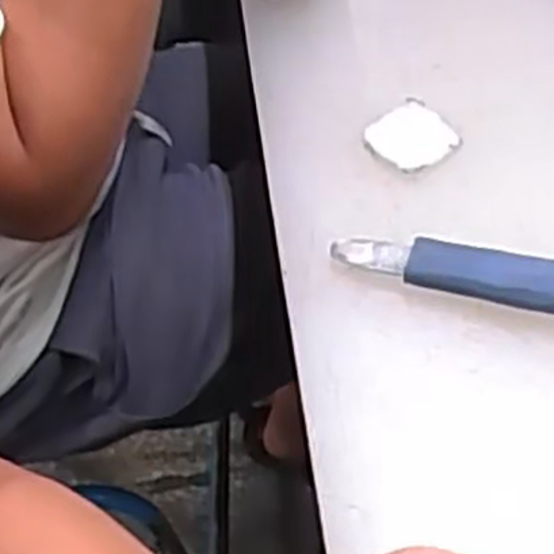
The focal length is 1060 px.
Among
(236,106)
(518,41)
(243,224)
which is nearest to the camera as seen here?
(518,41)

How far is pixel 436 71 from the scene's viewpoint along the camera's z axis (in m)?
0.711

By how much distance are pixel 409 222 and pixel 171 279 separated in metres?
0.262

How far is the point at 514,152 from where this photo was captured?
0.646 m

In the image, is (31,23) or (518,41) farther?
(518,41)

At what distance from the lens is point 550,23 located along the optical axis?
77.9 centimetres

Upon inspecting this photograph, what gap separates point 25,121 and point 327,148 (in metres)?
0.202

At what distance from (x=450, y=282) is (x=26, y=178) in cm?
22.9

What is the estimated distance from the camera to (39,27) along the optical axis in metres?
0.530

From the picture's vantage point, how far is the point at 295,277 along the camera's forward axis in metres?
0.591

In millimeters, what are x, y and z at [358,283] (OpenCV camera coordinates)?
(45, 4, 582)

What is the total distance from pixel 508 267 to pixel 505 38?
25.7 cm

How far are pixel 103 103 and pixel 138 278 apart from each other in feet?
0.996

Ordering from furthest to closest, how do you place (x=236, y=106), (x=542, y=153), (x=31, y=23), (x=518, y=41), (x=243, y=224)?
(x=236, y=106) → (x=243, y=224) → (x=518, y=41) → (x=542, y=153) → (x=31, y=23)

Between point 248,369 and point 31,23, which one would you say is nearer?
point 31,23

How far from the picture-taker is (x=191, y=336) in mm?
773

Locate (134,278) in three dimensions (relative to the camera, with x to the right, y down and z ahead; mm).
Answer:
(-109, 1, 815)

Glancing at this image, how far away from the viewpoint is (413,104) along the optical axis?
2.207 feet

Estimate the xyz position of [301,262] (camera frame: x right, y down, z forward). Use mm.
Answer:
(14, -8, 594)

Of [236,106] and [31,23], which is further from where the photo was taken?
[236,106]

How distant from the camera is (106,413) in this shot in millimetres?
787

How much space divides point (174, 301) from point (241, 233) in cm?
7.8

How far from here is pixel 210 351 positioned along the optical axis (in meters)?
0.760
